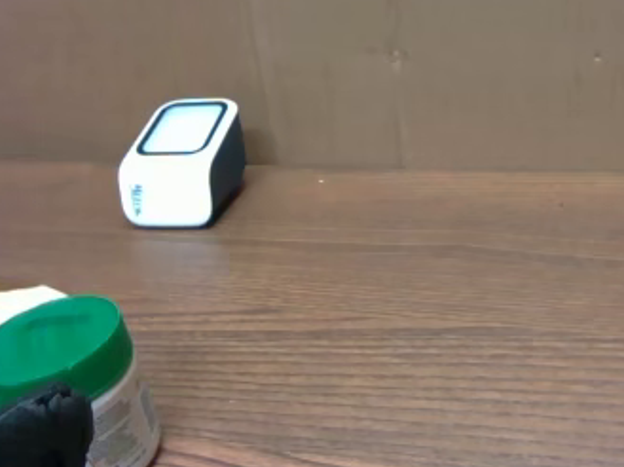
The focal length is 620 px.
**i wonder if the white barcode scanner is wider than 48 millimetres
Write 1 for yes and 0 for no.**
1

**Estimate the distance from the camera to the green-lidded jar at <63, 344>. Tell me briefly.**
Estimated at 285 millimetres.

